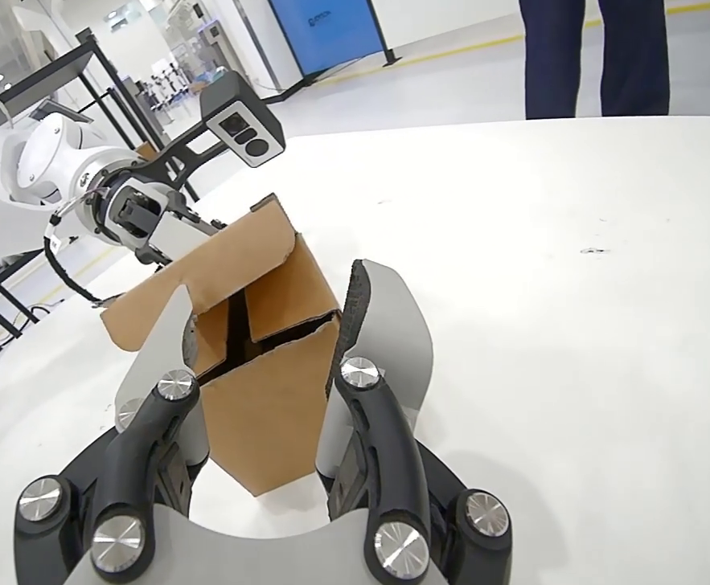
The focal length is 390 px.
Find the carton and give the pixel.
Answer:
(264, 353)

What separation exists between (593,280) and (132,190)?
0.898 ft

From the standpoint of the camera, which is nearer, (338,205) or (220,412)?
(220,412)

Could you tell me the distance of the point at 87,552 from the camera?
51 mm

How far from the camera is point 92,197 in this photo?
0.252 metres

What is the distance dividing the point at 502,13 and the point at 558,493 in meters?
3.370

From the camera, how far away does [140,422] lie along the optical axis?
0.224ft

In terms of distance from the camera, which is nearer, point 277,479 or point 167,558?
point 167,558

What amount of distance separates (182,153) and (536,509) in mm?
306

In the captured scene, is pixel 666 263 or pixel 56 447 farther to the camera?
pixel 56 447

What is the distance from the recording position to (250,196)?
0.520m

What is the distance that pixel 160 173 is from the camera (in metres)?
0.275

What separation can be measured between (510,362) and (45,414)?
15.53 inches

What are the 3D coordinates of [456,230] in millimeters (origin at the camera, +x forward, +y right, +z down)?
(294, 67, -42)

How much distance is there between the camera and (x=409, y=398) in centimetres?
9.2

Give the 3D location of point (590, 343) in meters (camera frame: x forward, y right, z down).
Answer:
(0.195, 0.103, 0.024)

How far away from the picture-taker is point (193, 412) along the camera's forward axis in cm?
7.6

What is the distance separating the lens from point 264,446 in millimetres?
166
